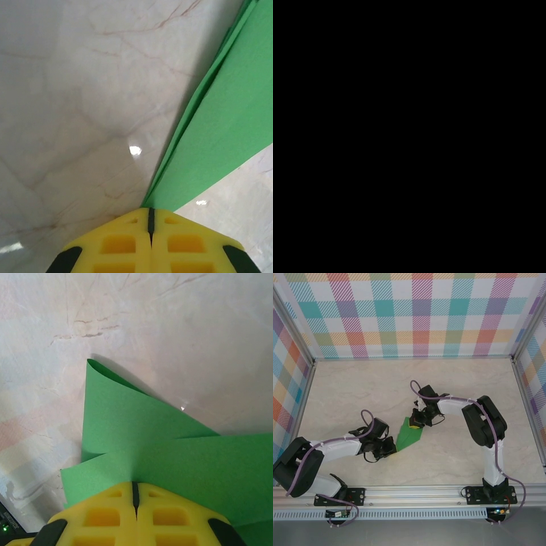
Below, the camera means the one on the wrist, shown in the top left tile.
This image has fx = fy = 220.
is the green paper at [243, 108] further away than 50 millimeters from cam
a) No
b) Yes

b

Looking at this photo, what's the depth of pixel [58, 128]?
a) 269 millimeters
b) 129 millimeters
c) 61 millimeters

c

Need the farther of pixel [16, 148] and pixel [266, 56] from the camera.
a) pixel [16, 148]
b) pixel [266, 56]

b

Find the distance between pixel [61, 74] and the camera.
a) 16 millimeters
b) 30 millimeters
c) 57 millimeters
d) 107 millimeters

c

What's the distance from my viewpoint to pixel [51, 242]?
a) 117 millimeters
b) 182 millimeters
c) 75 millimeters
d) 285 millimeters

c

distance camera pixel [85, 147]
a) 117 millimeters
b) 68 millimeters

b

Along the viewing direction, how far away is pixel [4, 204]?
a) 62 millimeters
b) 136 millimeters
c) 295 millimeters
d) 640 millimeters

a

